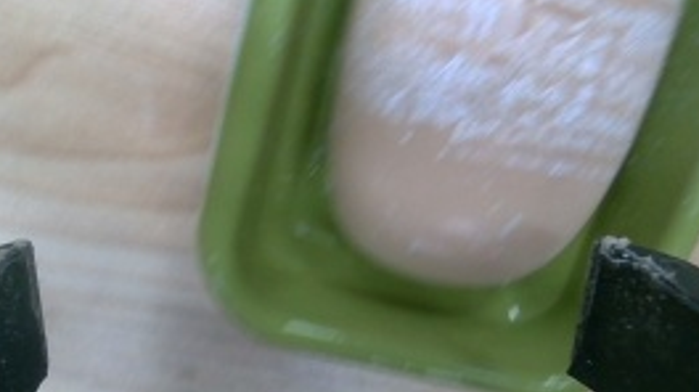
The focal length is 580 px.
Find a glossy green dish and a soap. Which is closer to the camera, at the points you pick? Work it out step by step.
Glossy green dish: at (311, 295), depth ~ 11.6 cm
Soap: at (514, 22), depth ~ 9.6 cm
Comparison: 9.6 < 11.6
Closer to the camera: soap
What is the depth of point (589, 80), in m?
0.098
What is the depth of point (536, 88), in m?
0.098
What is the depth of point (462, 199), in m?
0.104
